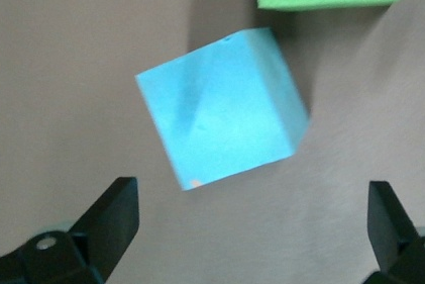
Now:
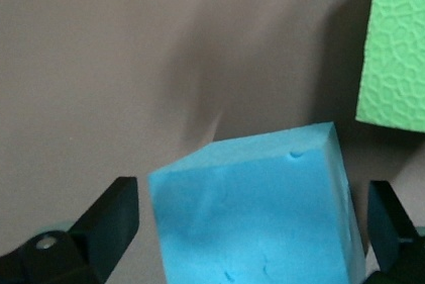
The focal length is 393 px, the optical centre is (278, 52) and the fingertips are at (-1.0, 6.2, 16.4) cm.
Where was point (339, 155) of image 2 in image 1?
[275, 49]
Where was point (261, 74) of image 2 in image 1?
[211, 4]
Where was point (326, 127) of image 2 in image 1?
[260, 28]
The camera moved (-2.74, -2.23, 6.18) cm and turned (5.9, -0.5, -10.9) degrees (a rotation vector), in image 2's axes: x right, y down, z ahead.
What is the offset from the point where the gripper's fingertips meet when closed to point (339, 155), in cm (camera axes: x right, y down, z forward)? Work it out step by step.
In image 1: (275, 49)
Lens distortion: small
With the camera's turn undone = (275, 49) rotated by (-5.9, 0.5, 10.9) degrees = (275, 89)
Shift in y = 89 − 155 = -66 px
Pixels from centre = 89 − 52 = 37 px
Depth = (focal length × move down − pixels from centre × move ahead) ÷ shift = (393 × (-2.23) − 37 × 6.18) ÷ (-66) = (-876.39 − 228.66) ÷ (-66) = -1105.05 ÷ (-66) = 16.7 cm
Right of the camera = (x − centre x) × depth ÷ focal length = (339 − 278) × 16.7 ÷ 393 = 2.6 cm
Down from the camera = (y − centre y) × depth ÷ focal length = (155 − 52) × 16.7 ÷ 393 = 4.4 cm
Offset = (right, down, depth) − fingertips = (2.6, 4.4, 16.7) − (-1.0, 6.2, 16.4) = (3.6, -1.8, 0.3) cm
Between the fingers? maybe
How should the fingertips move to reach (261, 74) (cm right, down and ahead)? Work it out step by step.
In image 1: (211, 4)
Lens distortion: small
With the camera's turn undone = (211, 4) rotated by (-5.9, 0.5, 10.9) degrees = (221, 33)
Shift in y = 33 − 74 = -41 px
Pixels from centre = 33 − 52 = -19 px
Depth = (focal length × move down − pixels from centre × move ahead) ÷ shift = (393 × (-2.23) − (-19) × 6.18) ÷ (-41) = (-876.39 − (-117.42)) ÷ (-41) = -758.97 ÷ (-41) = 18.5 cm
Right of the camera = (x − centre x) × depth ÷ focal length = (261 − 278) × 18.5 ÷ 393 = -0.8 cm
Down from the camera = (y − centre y) × depth ÷ focal length = (74 − 52) × 18.5 ÷ 393 = 1.0 cm
Offset = (right, down, depth) − fingertips = (-0.8, 1.0, 18.5) − (-1.0, 6.2, 16.4) = (0.2, -5.2, 2.1) cm
Between the fingers? no
